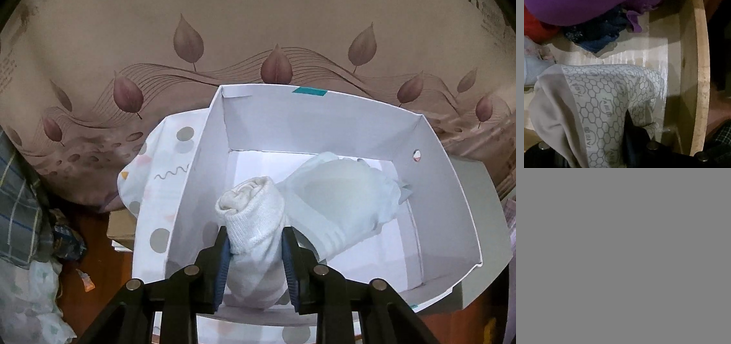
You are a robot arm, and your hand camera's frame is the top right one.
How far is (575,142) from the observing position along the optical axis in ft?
0.26

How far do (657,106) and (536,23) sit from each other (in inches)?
6.38

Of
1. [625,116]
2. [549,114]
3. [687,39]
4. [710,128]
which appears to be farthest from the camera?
[710,128]

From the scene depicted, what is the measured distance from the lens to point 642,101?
13.5 cm

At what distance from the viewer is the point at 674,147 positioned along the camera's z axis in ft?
0.53

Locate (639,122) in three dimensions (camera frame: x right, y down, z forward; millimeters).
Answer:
(10, 31, 134)

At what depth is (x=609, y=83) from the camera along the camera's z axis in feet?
0.34

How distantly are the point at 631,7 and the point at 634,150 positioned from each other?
14.7 cm

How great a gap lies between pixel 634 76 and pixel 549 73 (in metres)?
0.06

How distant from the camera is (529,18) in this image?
15.9 centimetres

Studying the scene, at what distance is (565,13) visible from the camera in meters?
0.11

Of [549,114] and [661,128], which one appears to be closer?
[549,114]

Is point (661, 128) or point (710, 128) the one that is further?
point (710, 128)

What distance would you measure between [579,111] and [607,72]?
1.45 inches

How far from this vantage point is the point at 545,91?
0.08 m

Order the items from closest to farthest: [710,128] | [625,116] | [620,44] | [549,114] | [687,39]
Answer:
[549,114]
[625,116]
[687,39]
[620,44]
[710,128]

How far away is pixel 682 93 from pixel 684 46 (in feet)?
0.15

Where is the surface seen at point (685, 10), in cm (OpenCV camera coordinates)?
(5.9, -6.9, 14.7)

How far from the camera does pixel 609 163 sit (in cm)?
9.1

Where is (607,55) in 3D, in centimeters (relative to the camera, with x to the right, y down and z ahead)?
(-2.3, -3.2, 19.0)

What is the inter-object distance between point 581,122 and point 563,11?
81 millimetres

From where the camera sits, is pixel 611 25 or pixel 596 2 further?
pixel 611 25

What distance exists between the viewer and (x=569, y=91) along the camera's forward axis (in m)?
0.09
